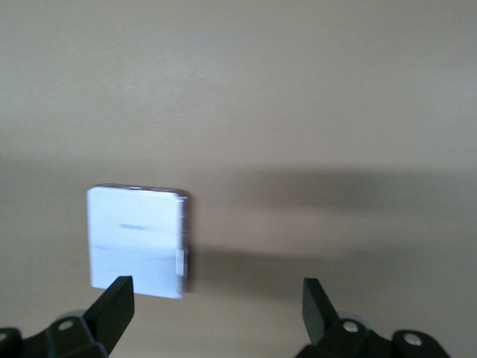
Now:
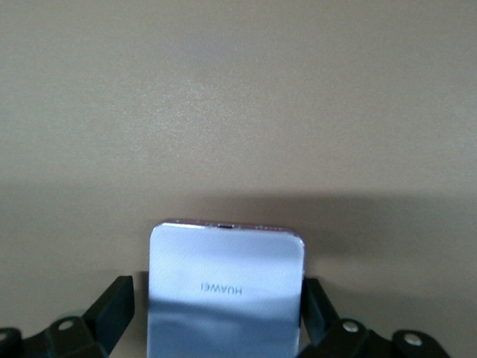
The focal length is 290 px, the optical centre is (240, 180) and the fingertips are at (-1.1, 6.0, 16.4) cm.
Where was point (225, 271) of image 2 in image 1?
[133, 216]
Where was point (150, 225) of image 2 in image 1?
[92, 188]
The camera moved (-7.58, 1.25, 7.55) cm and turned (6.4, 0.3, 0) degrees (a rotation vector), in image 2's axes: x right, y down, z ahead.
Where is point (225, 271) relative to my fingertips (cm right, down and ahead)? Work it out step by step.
Same point in image 1: (133, 216)
Lens distortion: small
With the camera's turn undone = (133, 216) rotated by (-6.4, -0.3, 0) degrees = (129, 250)
Parallax in x = 129 - 225 = -96 px
Pixels from centre = 129 - 240 = -111 px
Depth = (focal length × move right - pixels from centre × move ahead) / parallax = (290 × (-7.58) - (-111) × 7.55) / (-96) = (-2198.2 - (-838.05)) / (-96) = -1360.15 / (-96) = 14.2 cm
Right of the camera = (x - centre x) × depth / focal length = (225 - 240) × 14.2 / 290 = -0.7 cm
Down from the camera = (y - centre y) × depth / focal length = (271 - 180) × 14.2 / 290 = 4.5 cm
Offset = (right, down, depth) - fingertips = (-0.7, 4.5, 14.2) - (-1.1, 6.0, 16.4) = (0.4, -1.5, -2.2) cm
Between the fingers? maybe
